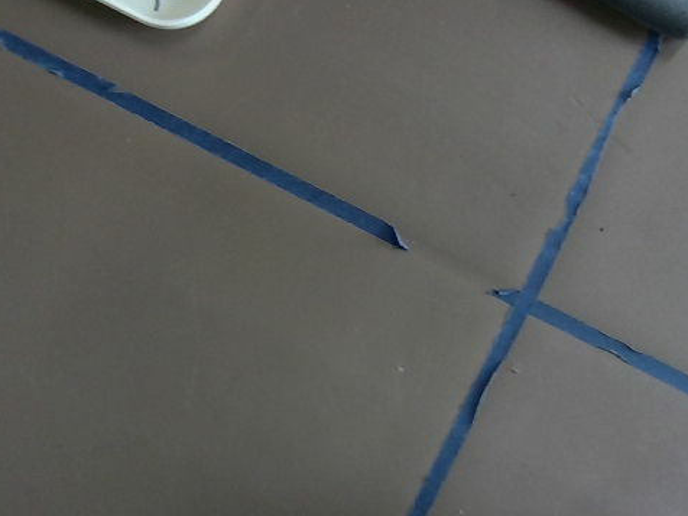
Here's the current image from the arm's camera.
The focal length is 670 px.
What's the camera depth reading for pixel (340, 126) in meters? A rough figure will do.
0.37 m
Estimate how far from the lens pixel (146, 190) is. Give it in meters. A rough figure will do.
0.36 m
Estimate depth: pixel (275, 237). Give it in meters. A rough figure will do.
0.37 m
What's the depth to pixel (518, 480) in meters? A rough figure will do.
0.37 m
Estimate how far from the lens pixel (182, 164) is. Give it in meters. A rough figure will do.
0.36 m
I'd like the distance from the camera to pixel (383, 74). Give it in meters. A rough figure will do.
0.37 m
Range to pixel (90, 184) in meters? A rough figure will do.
0.36 m
